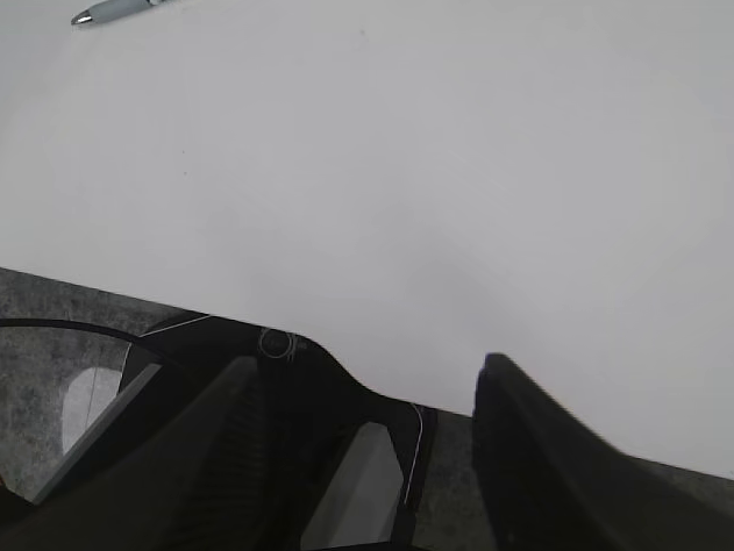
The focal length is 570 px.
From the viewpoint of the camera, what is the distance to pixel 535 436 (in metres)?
0.09

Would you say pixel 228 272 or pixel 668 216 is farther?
pixel 228 272

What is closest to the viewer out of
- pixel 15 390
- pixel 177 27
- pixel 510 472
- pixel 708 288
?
pixel 510 472

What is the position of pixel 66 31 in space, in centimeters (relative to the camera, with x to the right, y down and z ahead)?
(-20.0, -16.3, 37.9)

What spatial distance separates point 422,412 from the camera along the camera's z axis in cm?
99.4

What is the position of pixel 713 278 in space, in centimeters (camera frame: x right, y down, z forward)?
(19.8, 0.1, 32.7)

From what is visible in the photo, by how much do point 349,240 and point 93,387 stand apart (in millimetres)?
1032

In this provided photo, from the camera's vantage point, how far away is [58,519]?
67mm

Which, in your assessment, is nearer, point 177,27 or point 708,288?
point 708,288

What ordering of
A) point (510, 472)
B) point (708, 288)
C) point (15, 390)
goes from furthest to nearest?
point (15, 390), point (708, 288), point (510, 472)

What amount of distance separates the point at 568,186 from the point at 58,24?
348mm

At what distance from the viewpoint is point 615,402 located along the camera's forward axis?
0.34 m

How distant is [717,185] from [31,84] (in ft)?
1.43

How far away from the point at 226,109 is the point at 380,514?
26.31 inches

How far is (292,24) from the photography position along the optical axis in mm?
359

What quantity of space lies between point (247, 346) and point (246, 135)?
0.70 meters

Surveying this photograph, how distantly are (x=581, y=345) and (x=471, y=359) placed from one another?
0.209 ft

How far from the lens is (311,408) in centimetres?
89.7

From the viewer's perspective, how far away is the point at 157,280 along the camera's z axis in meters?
0.37

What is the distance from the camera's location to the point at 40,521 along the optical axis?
0.219 feet

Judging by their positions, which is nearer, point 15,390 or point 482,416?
point 482,416

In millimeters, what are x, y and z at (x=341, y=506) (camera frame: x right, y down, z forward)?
(-33, 300, 761)

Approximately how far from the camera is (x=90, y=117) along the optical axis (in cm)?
37.6
